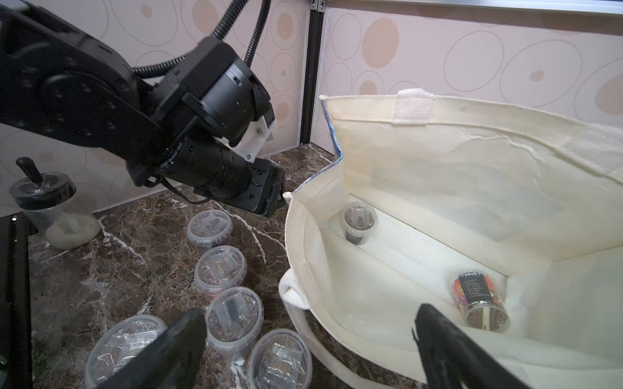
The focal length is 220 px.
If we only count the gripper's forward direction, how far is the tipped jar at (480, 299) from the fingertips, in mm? 161
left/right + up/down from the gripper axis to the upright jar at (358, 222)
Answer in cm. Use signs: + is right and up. +9.0, -14.7
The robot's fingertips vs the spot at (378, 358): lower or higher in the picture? higher
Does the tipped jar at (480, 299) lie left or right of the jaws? right
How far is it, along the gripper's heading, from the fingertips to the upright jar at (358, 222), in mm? 291
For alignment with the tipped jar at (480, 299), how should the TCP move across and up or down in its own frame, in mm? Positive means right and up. +250, -187
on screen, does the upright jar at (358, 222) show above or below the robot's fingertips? above
